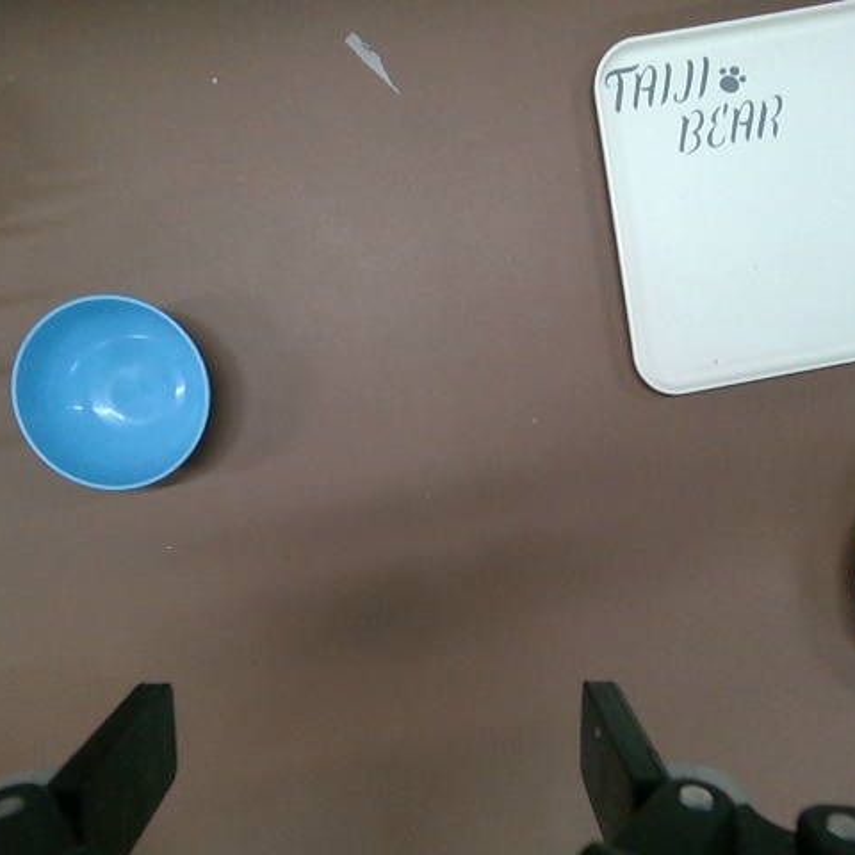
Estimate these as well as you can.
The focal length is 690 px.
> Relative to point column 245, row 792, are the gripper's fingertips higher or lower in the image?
In the image, the gripper's fingertips appear higher than point column 245, row 792.
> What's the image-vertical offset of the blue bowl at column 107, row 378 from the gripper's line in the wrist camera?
Should be 7 cm up.
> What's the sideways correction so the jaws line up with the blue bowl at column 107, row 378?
Should be 22 cm left.
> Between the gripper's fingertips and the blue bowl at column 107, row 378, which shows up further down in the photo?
The gripper's fingertips are further down in the photo.
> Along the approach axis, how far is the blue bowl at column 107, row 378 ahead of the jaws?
35 cm forward.
